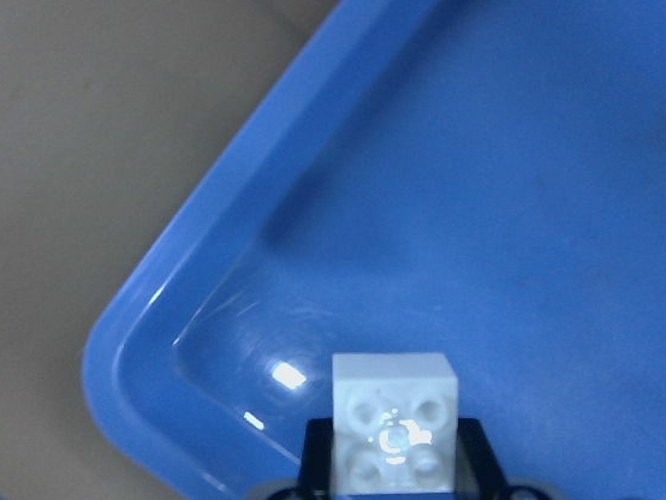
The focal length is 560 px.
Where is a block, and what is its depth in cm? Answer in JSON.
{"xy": [396, 400], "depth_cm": 14.4}
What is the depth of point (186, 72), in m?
0.23
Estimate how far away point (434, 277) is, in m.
0.23
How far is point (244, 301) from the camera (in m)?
0.23
